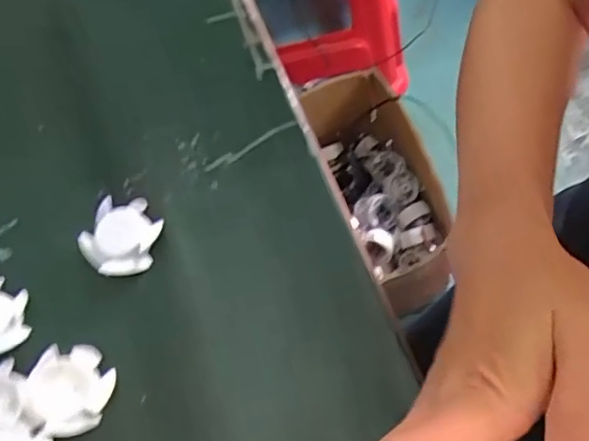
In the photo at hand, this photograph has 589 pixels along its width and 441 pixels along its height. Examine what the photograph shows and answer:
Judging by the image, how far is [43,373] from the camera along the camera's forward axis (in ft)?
0.924

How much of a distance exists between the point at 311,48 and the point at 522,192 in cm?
88.2

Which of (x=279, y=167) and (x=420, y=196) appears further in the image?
(x=420, y=196)

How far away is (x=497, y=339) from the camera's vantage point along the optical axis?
0.638 ft

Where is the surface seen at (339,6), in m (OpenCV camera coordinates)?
(0.111, -0.502, 1.427)

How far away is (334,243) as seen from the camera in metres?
0.353

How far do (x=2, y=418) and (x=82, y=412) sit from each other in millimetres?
44

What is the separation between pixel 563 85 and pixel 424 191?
2.012 ft

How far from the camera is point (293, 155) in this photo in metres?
0.328

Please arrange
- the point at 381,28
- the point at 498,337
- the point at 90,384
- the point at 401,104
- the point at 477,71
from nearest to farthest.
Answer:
the point at 498,337 < the point at 90,384 < the point at 477,71 < the point at 401,104 < the point at 381,28

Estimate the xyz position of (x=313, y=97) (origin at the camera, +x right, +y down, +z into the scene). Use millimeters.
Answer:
(32, -187, 916)

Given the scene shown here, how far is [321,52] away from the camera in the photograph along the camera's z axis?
3.573ft

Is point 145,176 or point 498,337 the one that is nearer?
point 498,337

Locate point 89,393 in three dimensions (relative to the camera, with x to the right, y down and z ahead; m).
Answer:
(-0.102, 0.088, 0.283)

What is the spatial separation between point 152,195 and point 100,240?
38mm

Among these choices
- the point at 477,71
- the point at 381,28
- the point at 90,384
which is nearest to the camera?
the point at 90,384

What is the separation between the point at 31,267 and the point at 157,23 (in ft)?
0.815

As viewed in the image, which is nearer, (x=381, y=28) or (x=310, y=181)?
(x=310, y=181)

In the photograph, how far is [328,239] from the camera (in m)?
0.352

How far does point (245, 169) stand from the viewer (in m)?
0.326

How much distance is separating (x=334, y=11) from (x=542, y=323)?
135.4 cm

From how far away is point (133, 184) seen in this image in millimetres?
335

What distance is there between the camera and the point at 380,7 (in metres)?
1.076
